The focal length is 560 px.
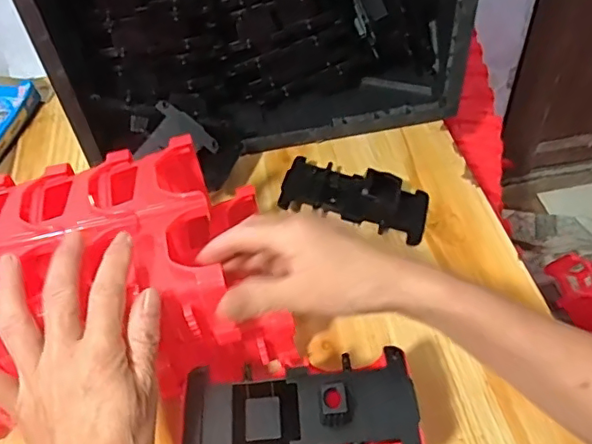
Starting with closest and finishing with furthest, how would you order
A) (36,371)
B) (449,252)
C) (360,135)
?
1. (36,371)
2. (449,252)
3. (360,135)

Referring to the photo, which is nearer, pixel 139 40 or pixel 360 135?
pixel 139 40

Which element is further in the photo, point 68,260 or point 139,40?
point 139,40

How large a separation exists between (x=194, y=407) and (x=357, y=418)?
107mm

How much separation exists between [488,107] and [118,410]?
0.69 m

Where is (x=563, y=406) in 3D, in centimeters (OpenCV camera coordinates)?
(16.4, 11.3, 34.3)

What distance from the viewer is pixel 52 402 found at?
0.31 m

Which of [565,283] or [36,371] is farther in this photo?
[565,283]

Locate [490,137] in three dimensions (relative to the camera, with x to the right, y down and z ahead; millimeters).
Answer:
(275, -119, 789)

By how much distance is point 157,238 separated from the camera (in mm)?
378

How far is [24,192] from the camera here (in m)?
0.42

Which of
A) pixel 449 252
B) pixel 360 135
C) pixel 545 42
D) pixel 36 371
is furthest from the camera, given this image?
pixel 545 42

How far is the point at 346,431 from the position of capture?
35.0 centimetres

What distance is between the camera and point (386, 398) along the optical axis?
0.36m

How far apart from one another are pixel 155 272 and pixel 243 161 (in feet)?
0.98

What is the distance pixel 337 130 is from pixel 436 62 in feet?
0.49

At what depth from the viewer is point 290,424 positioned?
35.8 centimetres

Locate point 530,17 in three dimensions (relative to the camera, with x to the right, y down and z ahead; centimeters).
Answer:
(41.5, -36.2, 98.8)

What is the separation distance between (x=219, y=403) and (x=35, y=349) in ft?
0.39

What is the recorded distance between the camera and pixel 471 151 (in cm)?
78.8

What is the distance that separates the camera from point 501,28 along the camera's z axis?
3.279 ft

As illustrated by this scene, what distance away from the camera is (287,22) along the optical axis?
23.59 inches

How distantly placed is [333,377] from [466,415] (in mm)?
140
